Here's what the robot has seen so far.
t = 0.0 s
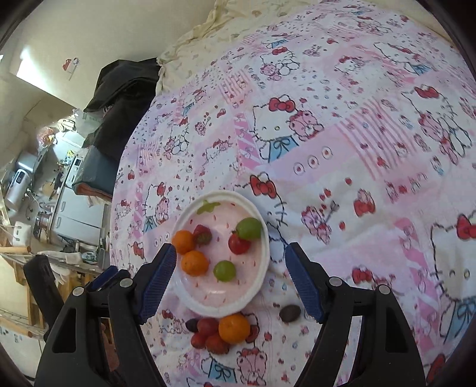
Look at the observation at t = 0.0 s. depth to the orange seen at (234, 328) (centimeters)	19
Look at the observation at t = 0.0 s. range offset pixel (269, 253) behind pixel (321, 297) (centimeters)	15
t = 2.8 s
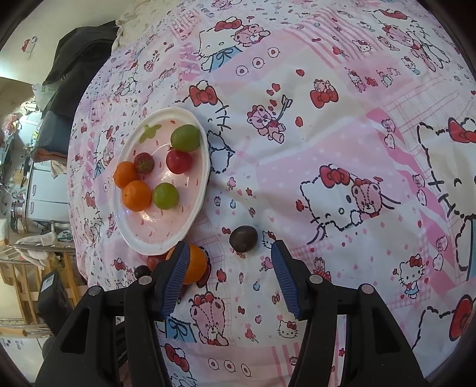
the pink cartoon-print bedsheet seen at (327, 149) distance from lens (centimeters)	13
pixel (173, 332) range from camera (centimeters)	17
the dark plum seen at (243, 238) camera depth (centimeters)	16
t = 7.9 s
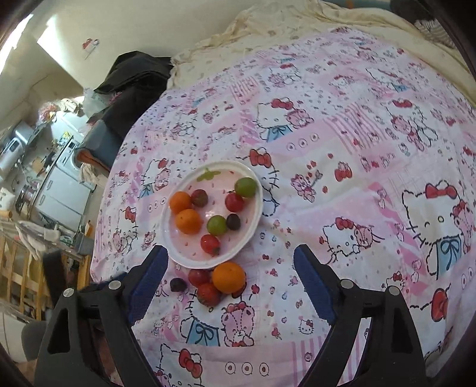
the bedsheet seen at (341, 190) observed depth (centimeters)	22
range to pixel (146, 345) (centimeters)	20
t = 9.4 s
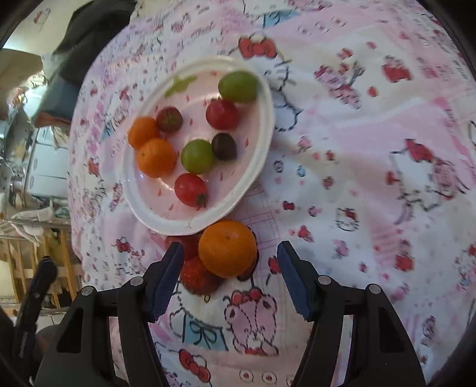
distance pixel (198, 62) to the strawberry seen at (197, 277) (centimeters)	22
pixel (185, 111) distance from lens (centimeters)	20
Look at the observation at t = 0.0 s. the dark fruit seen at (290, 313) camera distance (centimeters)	17
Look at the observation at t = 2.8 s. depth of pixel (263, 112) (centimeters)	17
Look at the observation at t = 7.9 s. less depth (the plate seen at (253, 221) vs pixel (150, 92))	plate seen at (253, 221)
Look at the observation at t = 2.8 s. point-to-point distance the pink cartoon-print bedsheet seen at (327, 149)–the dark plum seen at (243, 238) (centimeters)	10
